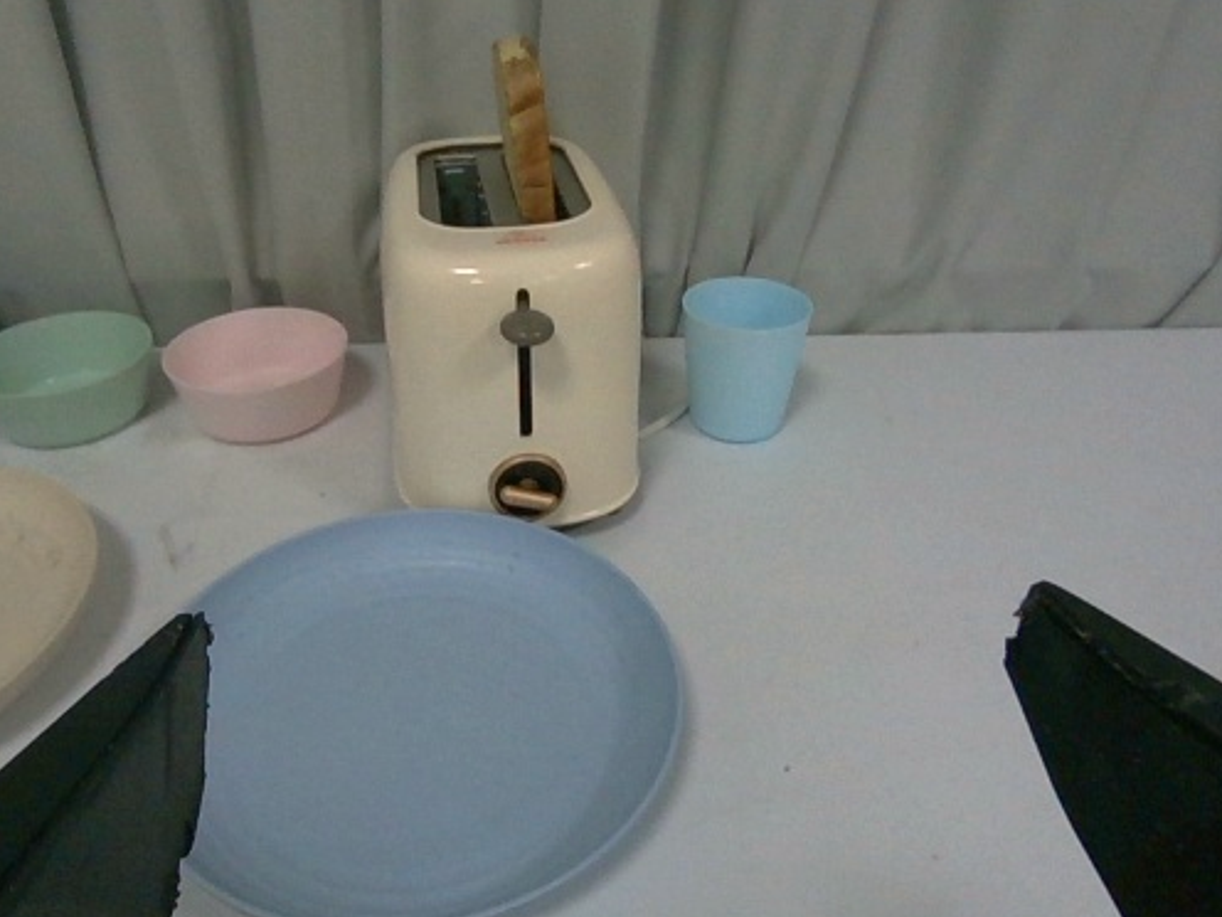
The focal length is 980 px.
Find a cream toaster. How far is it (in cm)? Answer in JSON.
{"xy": [516, 319], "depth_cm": 44.5}
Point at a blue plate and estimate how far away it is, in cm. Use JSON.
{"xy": [444, 725], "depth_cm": 41.2}
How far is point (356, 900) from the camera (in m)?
0.343
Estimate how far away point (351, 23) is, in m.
0.590
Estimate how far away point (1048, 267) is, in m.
0.690
